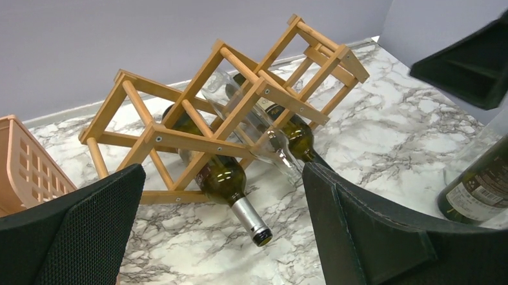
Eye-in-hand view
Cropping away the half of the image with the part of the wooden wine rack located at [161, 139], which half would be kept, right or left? Right
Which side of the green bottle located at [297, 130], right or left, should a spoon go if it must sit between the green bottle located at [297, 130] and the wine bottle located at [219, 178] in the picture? Left
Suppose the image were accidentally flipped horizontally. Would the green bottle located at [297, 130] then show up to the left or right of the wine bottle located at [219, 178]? Left
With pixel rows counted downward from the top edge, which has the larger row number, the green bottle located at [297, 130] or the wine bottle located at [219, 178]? The wine bottle
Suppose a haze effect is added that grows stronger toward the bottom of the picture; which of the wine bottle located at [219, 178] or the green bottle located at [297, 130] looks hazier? The wine bottle
